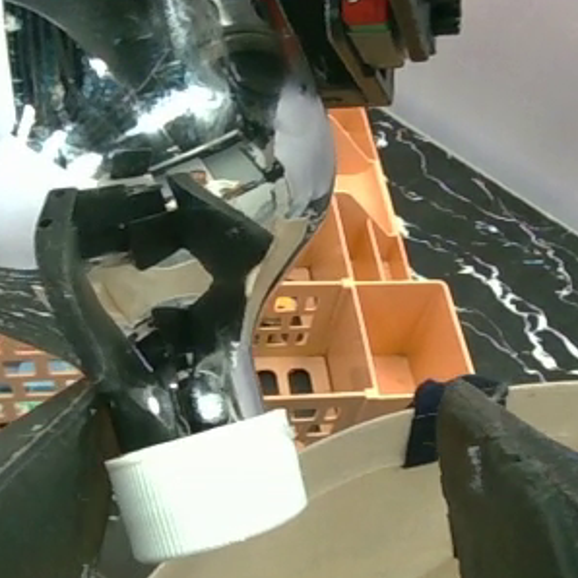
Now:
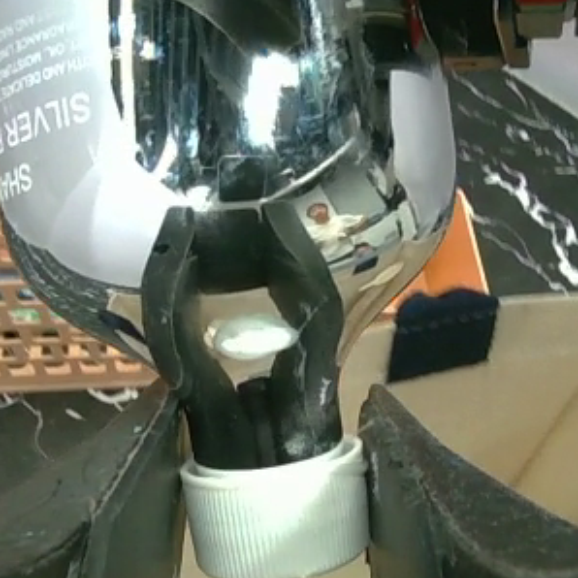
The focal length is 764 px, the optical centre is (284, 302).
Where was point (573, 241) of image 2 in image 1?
[544, 328]
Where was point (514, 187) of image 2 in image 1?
[487, 277]
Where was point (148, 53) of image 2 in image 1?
moved
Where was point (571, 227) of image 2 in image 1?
[542, 315]
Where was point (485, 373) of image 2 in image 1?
hidden
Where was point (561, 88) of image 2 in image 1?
[521, 183]
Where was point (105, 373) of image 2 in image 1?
hidden
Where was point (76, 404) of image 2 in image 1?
hidden
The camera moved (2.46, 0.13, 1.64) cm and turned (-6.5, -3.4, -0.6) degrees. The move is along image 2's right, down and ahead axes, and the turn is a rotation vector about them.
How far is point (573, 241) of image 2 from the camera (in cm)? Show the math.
Match in image 1: (544, 328)
Lens distortion: small
Corrected for the turn = (544, 328) rotated by (6.5, 3.4, 0.6) degrees = (597, 244)
Parallax in x = 597 - 573 = 24 px
Pixels from centre = 597 - 284 = 313 px
Depth = (focal length · move right - pixels from centre · move ahead) / parallax = (764 · 2.46 - 313 · 1.64) / 24 = (1879.44 - 513.32) / 24 = 1366.12 / 24 = 56.9 cm
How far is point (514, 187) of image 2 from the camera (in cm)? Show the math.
Match in image 1: (487, 277)
Lens distortion: small
Corrected for the turn = (487, 277) rotated by (6.5, 3.4, 0.6) degrees = (539, 191)
Parallax in x = 539 - 514 = 25 px
Pixels from centre = 539 - 284 = 255 px
Depth = (focal length · move right - pixels from centre · move ahead) / parallax = (764 · 2.46 - 255 · 1.64) / 25 = (1879.44 - 418.2) / 25 = 1461.24 / 25 = 58.4 cm
